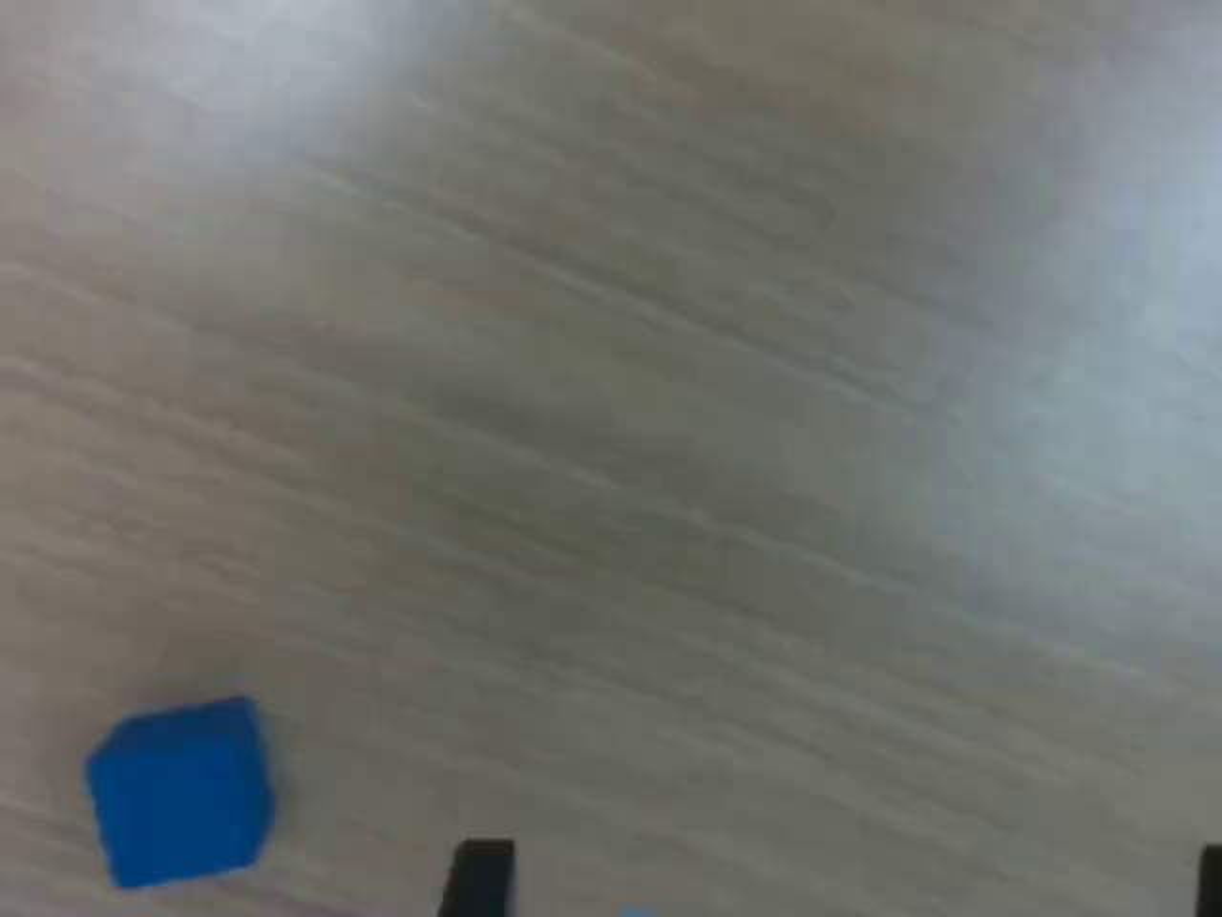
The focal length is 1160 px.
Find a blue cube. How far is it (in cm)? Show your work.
Pixel: (180, 788)
Opposite edges: (165, 713), (197, 876)
Size in the image = √((197 - 165)² + (876 - 713)²) = 166 px
True size ≈ 3.3 cm
Depth = focal length × true size / size in the image = 1160 × 3.3 / 166 = 23.1 cm
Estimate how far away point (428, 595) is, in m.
0.239
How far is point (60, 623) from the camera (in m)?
0.231
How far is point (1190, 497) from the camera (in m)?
0.256
